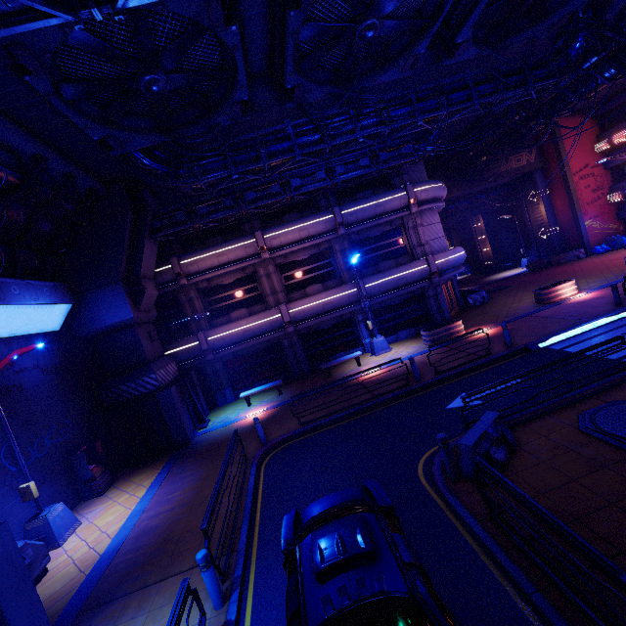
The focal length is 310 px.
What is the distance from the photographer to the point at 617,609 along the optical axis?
3953 mm

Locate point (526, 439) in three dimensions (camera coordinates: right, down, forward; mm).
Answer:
(5148, 3051, 7539)

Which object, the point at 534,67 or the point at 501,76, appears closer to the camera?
the point at 501,76

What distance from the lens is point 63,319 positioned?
46.4 ft

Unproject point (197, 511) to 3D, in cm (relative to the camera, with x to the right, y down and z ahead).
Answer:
(-337, 576, 911)

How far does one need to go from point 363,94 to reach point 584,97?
15759 millimetres

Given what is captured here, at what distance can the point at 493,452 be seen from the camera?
22.6 feet

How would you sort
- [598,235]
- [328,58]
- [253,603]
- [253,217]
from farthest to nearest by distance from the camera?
[598,235], [253,217], [328,58], [253,603]

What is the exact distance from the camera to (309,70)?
10.4 metres

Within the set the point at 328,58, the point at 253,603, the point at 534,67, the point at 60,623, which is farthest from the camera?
the point at 534,67

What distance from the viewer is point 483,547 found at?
5477mm

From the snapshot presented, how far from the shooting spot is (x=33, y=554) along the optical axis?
26.9 feet

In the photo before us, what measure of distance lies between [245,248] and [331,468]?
1324 centimetres

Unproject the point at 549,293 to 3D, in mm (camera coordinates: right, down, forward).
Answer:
(13478, -1088, 17859)

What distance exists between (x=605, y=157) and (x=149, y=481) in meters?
38.9

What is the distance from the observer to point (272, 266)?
1939cm

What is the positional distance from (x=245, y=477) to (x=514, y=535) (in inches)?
295

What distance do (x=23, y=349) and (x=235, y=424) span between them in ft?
28.9

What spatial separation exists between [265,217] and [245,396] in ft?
36.0

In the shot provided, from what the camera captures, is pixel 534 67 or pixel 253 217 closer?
pixel 534 67

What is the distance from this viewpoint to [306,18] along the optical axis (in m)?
8.52

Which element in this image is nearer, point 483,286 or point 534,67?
point 534,67

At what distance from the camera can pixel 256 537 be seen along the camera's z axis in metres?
7.55
